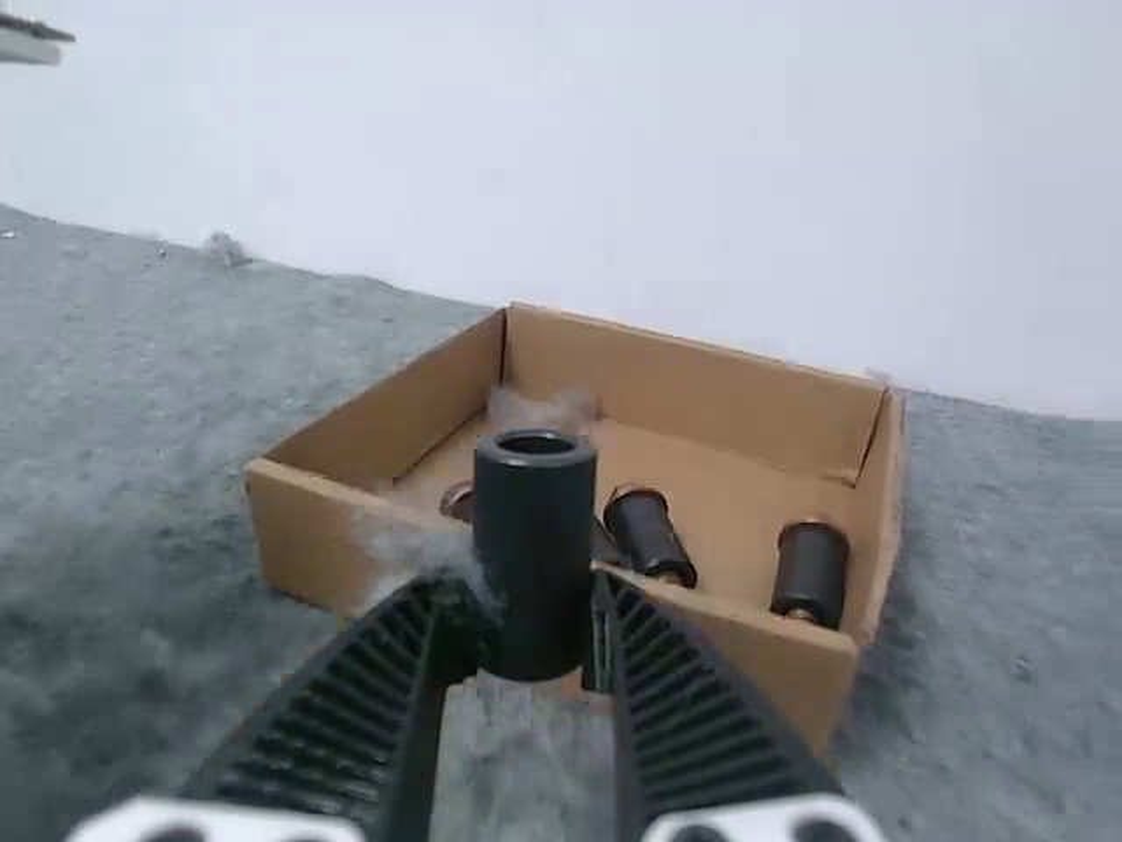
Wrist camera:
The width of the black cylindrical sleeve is 0.7 inches.
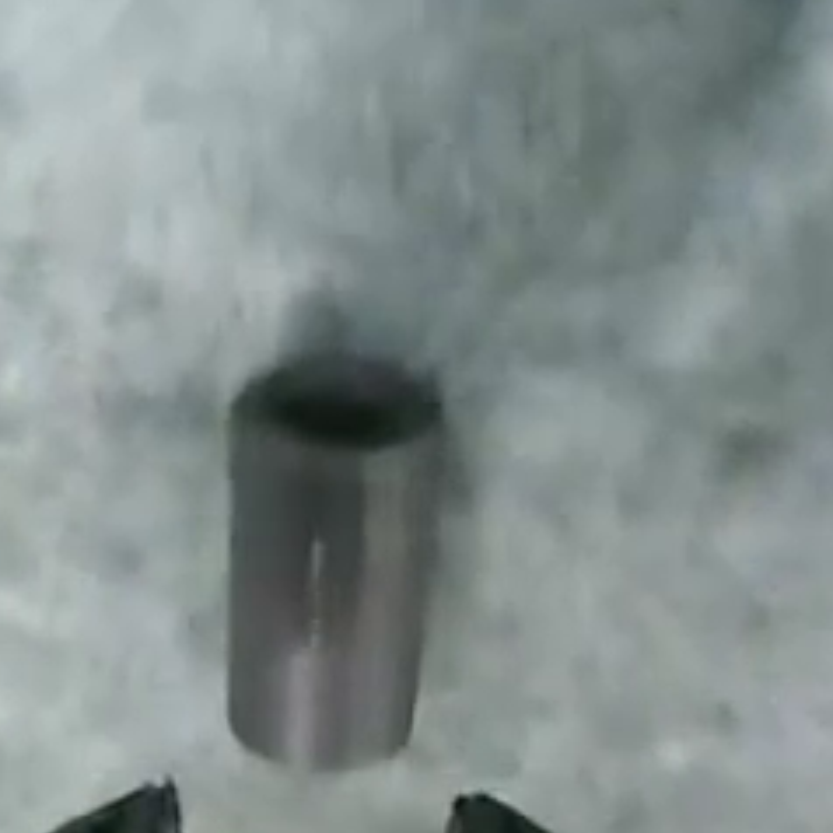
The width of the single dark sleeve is 0.7 inches.
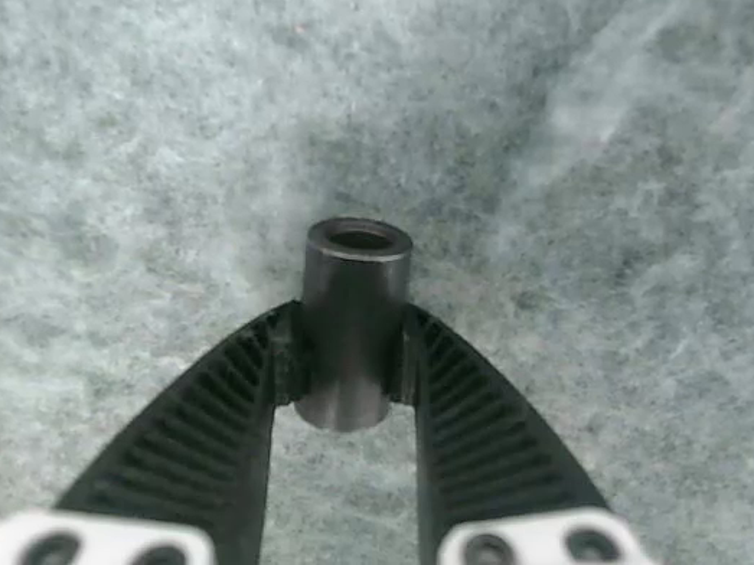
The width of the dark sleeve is 0.7 inches.
